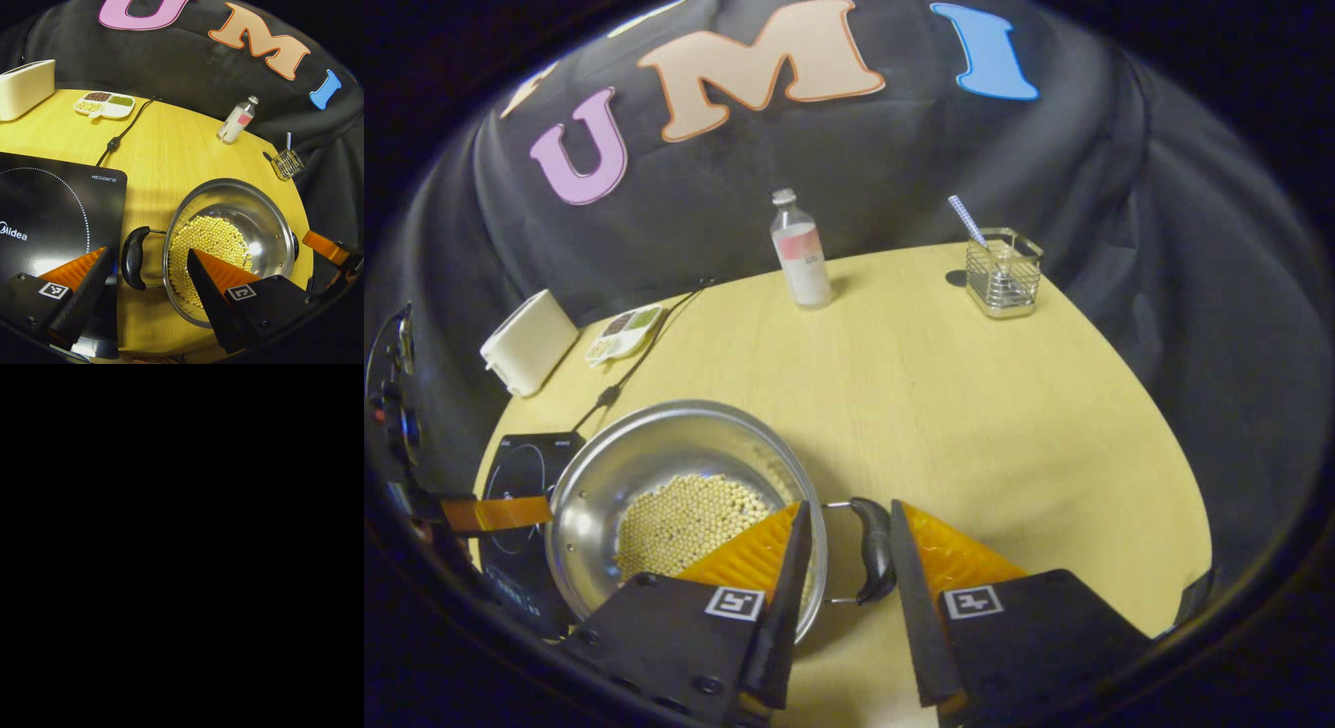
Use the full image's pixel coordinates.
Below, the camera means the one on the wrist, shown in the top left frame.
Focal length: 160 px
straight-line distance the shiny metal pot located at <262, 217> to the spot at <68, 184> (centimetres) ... 33
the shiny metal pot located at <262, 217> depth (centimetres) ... 28
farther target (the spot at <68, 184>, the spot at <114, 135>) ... spot at <114, 135>
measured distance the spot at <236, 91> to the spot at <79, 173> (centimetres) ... 53
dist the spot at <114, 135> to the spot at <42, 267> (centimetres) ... 31
